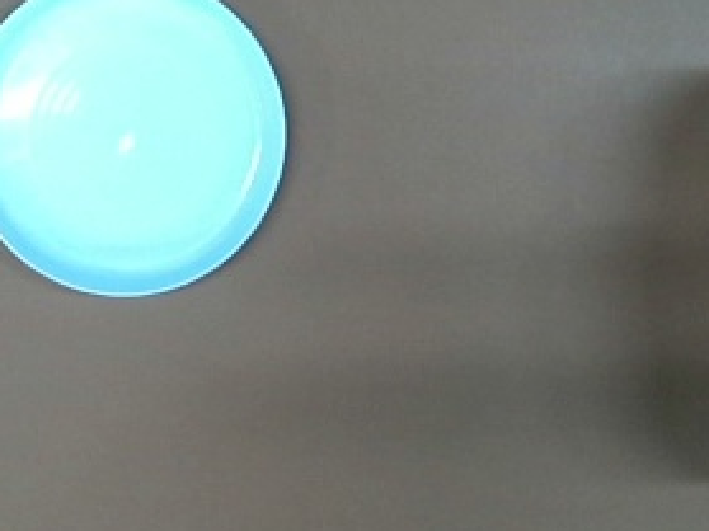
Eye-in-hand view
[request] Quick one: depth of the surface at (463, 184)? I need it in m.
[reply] 0.610m
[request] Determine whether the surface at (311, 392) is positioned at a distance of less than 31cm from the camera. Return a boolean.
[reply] False
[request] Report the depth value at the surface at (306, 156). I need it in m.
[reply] 0.590m
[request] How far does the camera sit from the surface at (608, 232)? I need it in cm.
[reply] 63.0cm
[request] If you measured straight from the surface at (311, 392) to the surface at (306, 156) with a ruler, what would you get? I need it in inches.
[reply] 5.7in
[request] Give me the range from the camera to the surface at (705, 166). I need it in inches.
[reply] 25.1in
